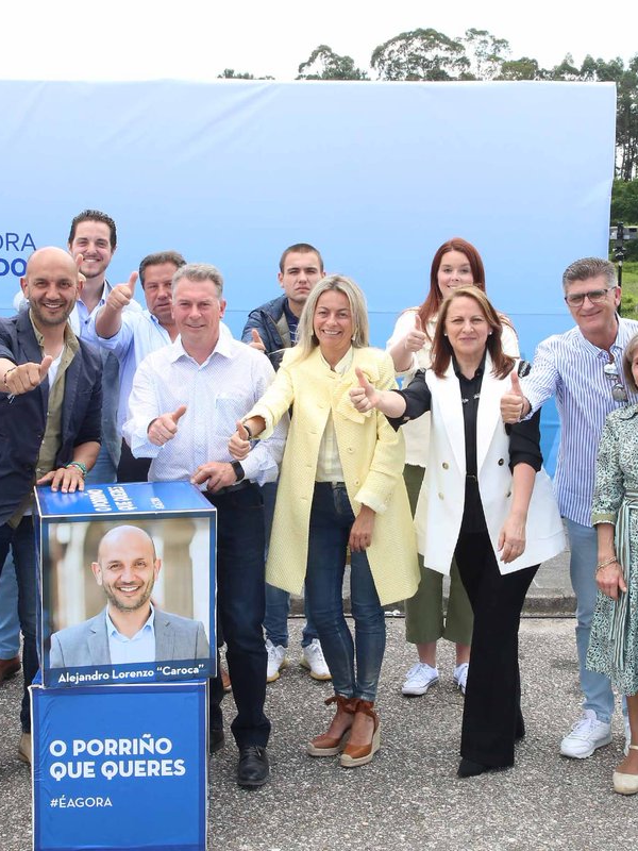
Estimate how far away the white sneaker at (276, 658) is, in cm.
459.4
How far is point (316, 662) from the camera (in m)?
4.588
